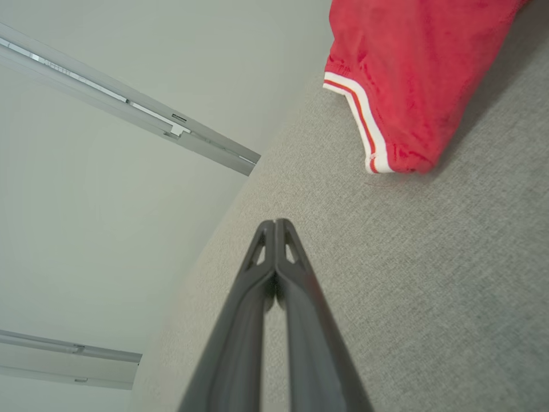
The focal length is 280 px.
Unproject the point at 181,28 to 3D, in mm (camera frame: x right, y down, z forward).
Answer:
(-186, -356, 548)

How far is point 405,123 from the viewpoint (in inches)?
6.79

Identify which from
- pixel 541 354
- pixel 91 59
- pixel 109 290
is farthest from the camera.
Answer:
pixel 109 290

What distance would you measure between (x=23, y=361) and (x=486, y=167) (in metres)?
1.40

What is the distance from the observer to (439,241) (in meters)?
0.16

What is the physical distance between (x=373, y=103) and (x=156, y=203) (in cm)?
67.1

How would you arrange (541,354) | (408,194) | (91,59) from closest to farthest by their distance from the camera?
(541,354) < (408,194) < (91,59)

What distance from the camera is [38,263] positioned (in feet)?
2.47

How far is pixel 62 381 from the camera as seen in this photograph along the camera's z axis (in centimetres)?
99.9

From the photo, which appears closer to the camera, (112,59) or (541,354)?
(541,354)

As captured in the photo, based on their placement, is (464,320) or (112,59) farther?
(112,59)

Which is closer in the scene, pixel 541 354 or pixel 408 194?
pixel 541 354

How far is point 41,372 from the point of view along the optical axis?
3.227 ft

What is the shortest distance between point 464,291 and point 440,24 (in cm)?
14.2

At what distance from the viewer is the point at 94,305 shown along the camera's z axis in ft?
2.88

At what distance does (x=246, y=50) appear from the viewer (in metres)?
0.60

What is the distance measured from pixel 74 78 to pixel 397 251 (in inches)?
26.76

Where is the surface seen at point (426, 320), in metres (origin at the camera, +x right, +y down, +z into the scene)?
(0.081, 0.061, 0.150)

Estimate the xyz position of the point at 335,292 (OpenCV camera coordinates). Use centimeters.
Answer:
(4.5, 6.3, 20.7)

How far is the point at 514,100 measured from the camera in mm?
154

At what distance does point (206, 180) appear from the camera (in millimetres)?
741

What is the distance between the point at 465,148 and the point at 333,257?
11.4 centimetres

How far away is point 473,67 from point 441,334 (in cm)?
13.9
